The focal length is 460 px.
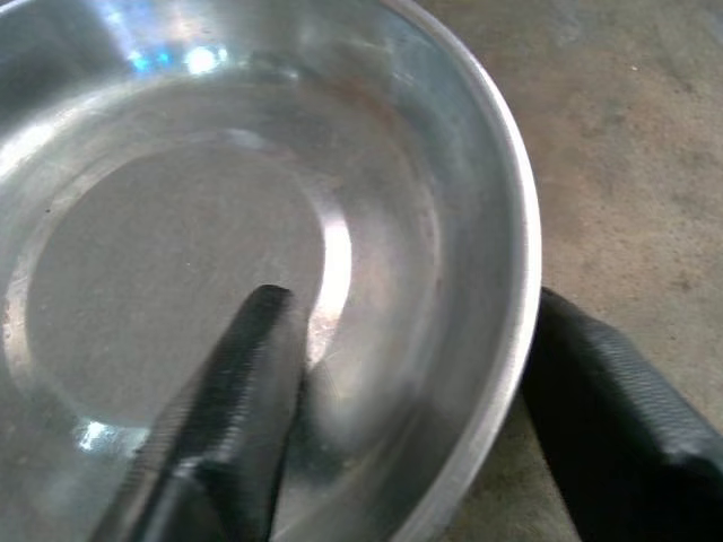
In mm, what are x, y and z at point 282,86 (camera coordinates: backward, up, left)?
(-140, 55, 25)

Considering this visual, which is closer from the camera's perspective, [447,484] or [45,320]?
[447,484]

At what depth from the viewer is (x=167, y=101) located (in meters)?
0.145

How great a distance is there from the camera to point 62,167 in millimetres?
142

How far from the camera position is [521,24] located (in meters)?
0.149

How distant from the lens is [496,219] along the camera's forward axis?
0.092 m

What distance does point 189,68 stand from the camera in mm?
144

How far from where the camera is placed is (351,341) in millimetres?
112

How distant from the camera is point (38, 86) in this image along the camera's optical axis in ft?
0.455

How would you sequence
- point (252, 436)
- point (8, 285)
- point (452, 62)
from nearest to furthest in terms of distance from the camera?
point (252, 436) → point (452, 62) → point (8, 285)

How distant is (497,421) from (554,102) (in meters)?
0.104

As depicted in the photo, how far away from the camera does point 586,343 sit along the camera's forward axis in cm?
7.3

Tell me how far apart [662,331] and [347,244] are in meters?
0.077

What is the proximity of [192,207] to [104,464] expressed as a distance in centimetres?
7.0

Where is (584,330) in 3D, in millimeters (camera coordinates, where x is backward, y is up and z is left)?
(-76, -11, -37)

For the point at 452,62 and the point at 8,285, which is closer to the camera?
the point at 452,62

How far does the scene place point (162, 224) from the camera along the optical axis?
13.1 centimetres

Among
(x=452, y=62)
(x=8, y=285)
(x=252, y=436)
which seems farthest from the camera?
(x=8, y=285)

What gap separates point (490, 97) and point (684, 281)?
0.063m

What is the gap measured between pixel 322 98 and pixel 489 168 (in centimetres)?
6.3

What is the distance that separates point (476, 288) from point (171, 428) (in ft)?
0.203

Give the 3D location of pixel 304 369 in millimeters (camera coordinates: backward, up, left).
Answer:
(-110, -25, 14)

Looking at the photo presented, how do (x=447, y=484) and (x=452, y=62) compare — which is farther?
(x=452, y=62)
